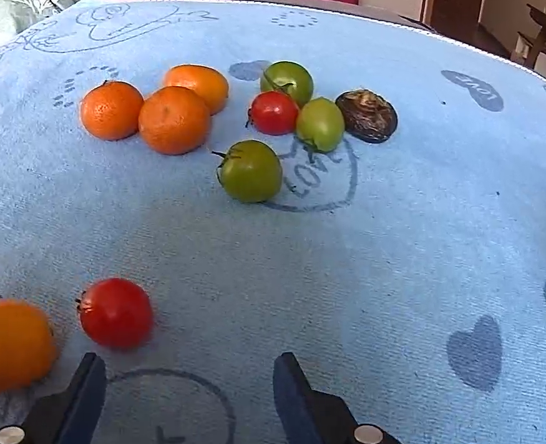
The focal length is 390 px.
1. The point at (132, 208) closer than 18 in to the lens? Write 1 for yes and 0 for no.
1
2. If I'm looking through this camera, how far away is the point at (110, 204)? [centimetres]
about 18.1 cm
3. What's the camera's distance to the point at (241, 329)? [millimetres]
about 144 mm
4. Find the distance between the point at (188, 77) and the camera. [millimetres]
about 219 mm
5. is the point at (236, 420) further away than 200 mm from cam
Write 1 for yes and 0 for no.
0
